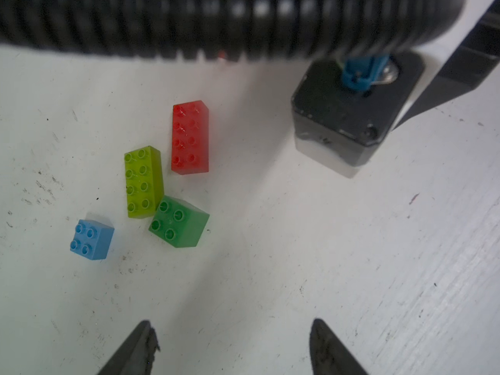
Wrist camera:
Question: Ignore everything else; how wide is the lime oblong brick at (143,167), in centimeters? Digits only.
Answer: 3.6

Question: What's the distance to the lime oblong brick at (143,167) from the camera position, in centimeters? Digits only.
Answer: 25.7

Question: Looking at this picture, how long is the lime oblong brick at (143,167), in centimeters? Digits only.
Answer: 6.5

